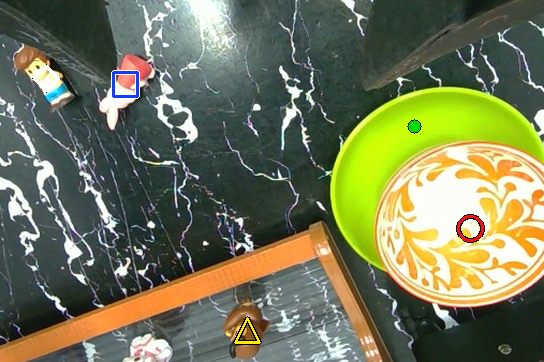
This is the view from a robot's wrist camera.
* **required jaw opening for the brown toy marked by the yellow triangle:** 3.0 cm.
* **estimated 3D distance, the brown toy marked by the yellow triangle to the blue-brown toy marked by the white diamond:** 24.0 cm.
